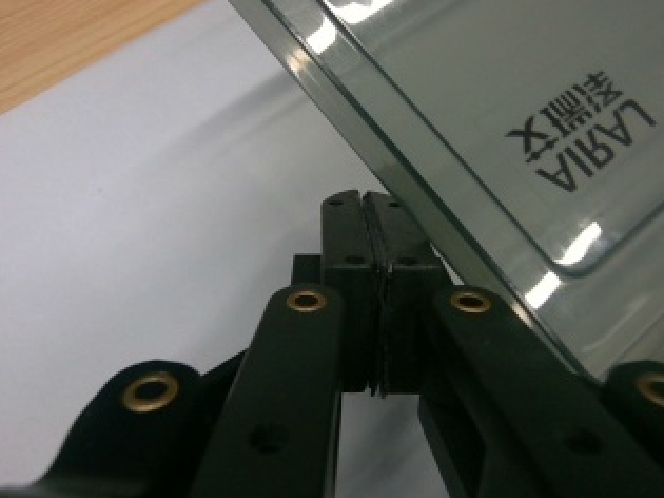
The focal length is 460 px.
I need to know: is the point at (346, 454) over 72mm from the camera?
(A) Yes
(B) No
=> A
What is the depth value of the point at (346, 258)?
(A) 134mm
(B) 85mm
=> B
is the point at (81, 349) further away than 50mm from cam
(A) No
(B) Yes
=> B
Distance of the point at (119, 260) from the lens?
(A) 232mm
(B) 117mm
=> B
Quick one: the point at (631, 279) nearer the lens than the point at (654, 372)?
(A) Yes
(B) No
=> B
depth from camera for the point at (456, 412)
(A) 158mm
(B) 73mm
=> B
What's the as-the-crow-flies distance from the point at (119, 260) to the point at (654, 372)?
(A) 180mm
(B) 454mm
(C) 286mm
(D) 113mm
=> D
